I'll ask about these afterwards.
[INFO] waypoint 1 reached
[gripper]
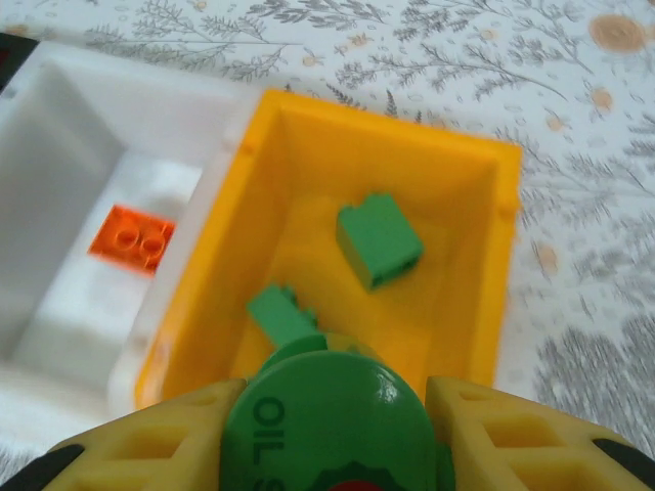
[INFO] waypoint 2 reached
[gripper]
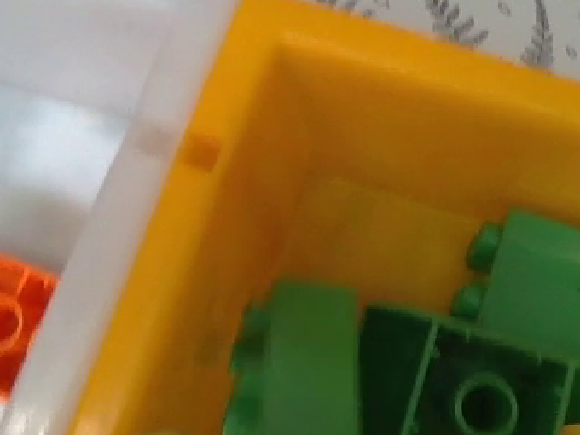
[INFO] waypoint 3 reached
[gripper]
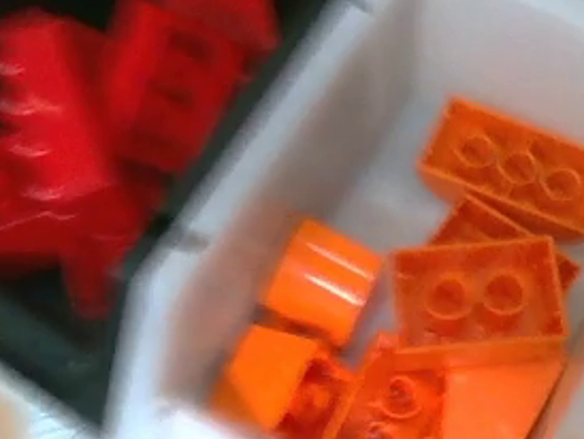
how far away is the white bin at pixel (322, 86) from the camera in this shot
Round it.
The white bin at pixel (322, 86) sits about 24 cm away.
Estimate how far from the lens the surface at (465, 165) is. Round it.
Depth: 29 cm.
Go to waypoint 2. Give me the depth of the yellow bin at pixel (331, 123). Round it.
Close to 16 cm.
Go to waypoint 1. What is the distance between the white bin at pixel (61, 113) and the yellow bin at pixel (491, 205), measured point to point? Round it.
My estimate is 23 cm.
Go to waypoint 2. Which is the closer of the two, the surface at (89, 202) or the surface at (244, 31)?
It looks like the surface at (244, 31) is nearer.
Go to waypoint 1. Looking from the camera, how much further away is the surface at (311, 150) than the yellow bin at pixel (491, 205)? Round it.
The surface at (311, 150) sits 4 cm further back.
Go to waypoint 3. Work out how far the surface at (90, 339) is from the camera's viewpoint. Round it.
I'd estimate 26 cm.
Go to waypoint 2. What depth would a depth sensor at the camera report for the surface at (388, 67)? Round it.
13 cm from the camera.
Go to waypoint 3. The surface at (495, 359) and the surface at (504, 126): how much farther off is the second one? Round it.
About 5 cm.
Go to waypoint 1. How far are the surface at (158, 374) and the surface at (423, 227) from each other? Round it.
I get 16 cm.
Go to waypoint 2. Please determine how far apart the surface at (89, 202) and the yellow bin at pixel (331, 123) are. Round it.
Estimated: 8 cm.
